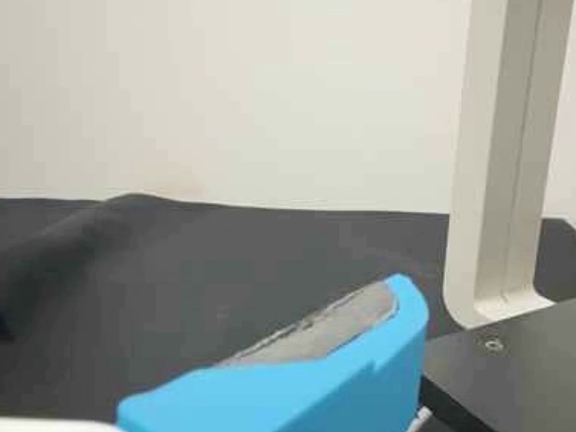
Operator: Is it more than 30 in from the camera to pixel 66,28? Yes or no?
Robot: Yes
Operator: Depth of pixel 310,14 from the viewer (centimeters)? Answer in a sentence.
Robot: The camera is separated from pixel 310,14 by 100.7 cm.
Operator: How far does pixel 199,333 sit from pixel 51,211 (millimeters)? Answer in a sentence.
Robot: The direct distance between pixel 51,211 and pixel 199,333 works out to 527 mm.
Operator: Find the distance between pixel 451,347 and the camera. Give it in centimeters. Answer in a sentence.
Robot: Pixel 451,347 has a depth from the camera of 25.6 cm.
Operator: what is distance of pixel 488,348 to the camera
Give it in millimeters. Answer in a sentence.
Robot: Pixel 488,348 appears at a camera distance of 256 mm.
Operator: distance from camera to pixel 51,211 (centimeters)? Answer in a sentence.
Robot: Seen from the camera, pixel 51,211 lies at a depth of 108.7 cm.
